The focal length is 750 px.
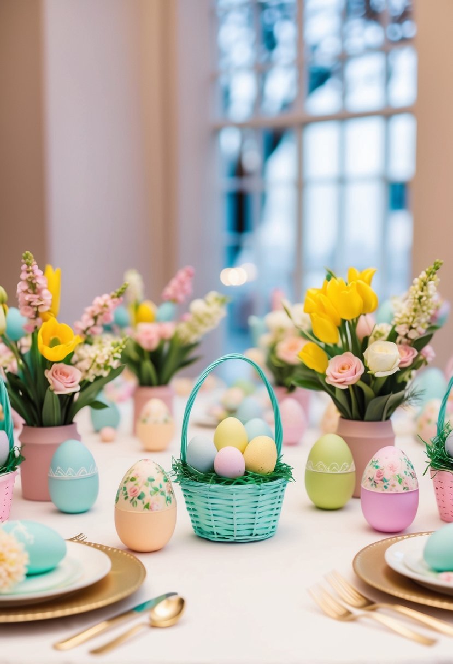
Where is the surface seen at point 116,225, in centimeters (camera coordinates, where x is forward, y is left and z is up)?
(429, 63, 61)

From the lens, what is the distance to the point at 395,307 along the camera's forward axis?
1484mm

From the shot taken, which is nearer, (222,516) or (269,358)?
(222,516)

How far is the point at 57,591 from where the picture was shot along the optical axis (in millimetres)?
802

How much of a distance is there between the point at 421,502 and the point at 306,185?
3532 mm

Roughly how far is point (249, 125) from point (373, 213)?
975 millimetres

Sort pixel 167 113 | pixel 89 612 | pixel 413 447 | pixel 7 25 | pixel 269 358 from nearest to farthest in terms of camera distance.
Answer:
pixel 89 612, pixel 413 447, pixel 269 358, pixel 7 25, pixel 167 113

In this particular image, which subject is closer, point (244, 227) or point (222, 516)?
point (222, 516)

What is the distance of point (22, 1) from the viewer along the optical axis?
376cm

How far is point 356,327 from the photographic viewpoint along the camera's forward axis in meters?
1.34

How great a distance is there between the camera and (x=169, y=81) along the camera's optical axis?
450 cm

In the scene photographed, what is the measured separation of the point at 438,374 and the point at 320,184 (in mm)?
2800

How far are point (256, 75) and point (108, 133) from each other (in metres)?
1.11

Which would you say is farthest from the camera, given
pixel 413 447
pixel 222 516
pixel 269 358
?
pixel 269 358

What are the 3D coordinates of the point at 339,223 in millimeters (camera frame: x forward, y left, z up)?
(4531, -679, 658)

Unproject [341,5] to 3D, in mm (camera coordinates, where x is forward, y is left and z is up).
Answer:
(4332, -665, 1887)

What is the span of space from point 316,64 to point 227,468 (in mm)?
3899

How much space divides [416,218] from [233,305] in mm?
1565

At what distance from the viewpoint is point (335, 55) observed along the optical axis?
4406mm

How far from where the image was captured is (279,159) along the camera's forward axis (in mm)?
4711

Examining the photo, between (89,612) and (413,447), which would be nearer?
(89,612)

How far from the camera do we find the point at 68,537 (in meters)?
1.11

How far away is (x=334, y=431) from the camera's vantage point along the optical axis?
5.60ft
